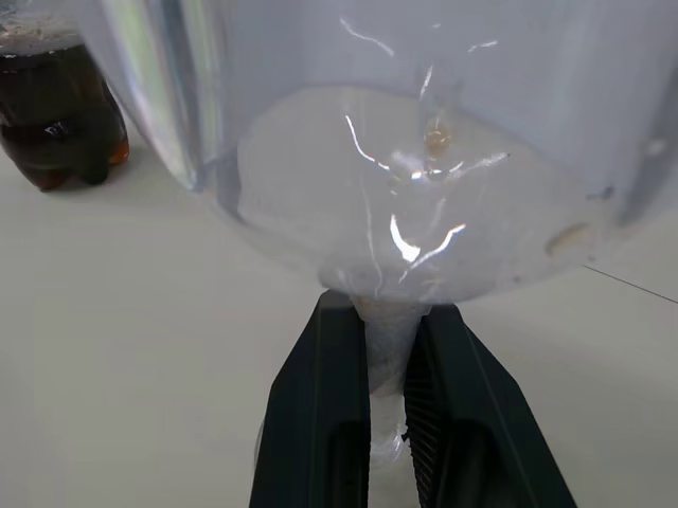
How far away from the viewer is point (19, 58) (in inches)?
7.42

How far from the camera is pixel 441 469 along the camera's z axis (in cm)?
6.3

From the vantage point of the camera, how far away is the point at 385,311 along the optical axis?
65mm

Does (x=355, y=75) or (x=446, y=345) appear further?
(x=355, y=75)

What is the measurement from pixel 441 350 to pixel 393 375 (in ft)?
0.043

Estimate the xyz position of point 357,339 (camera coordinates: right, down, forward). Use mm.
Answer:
(4, 14, 68)

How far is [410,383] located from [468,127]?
5.9 centimetres

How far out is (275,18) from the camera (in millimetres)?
91

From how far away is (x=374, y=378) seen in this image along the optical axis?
0.249 ft

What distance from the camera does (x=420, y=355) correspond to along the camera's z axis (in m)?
0.070

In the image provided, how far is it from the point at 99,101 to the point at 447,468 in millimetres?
238

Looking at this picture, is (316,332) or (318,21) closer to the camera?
(316,332)

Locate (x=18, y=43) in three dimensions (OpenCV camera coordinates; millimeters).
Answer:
(-143, -97, 188)

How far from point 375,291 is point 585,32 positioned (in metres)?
0.078

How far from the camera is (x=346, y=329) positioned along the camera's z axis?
69 millimetres

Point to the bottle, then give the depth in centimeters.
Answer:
(59, 118), 21.1 centimeters

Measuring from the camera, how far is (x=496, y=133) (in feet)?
0.314

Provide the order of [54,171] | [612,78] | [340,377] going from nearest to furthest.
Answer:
[340,377]
[612,78]
[54,171]
